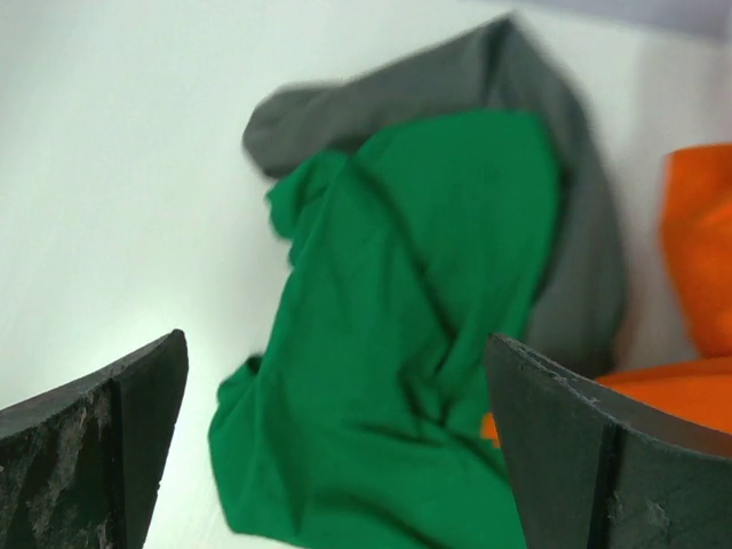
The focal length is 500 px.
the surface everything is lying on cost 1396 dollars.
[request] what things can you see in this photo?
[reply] green, grey and orange cloths, a white surface, two dark gripper fingers
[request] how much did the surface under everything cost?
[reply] it cost 1396 dollars.
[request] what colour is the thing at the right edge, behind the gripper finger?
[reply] bright orange
[request] Which one's nearer, the green t-shirt at 412,287 or the point at 22,110?
[reply] the green t-shirt at 412,287
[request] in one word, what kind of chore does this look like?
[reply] laundry
